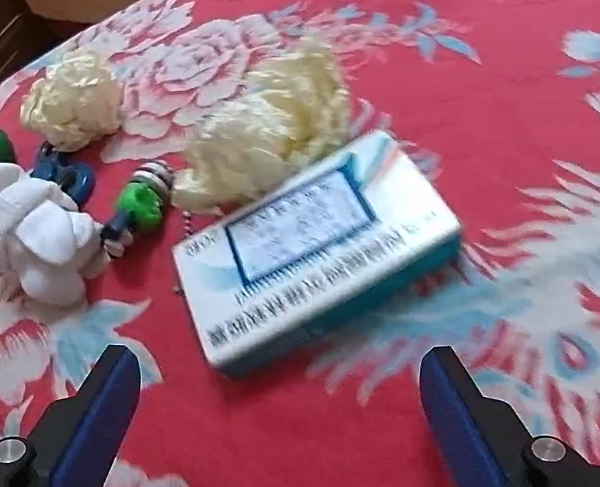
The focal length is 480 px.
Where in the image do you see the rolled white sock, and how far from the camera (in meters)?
(37, 231), 0.186 meters

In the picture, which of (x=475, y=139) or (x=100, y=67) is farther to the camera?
(x=100, y=67)

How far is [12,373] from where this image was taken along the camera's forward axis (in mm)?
193

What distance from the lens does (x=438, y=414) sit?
10.6 cm

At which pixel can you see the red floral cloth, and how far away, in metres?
(372,446), 0.134 metres

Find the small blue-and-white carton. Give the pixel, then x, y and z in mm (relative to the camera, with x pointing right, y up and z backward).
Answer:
[317, 252], at (5, -3, -150)

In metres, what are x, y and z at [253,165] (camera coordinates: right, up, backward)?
(-0.016, 0.026, -0.160)

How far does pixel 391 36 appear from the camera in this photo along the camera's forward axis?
220 mm

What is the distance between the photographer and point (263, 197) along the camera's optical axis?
0.547 feet

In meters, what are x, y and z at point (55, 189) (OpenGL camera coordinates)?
(-0.111, 0.024, -0.199)

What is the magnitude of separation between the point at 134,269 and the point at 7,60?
5.239 feet

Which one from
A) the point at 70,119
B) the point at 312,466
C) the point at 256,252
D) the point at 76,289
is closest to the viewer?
the point at 312,466

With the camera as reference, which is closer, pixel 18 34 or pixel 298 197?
pixel 298 197

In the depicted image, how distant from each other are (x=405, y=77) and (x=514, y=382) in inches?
5.43

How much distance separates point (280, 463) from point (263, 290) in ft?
0.183

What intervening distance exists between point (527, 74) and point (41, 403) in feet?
0.835

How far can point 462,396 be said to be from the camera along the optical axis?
96 mm

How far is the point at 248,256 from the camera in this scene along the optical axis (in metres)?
0.157

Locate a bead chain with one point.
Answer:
[187,224]

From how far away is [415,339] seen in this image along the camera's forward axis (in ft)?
0.480

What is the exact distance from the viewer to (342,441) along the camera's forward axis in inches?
5.42
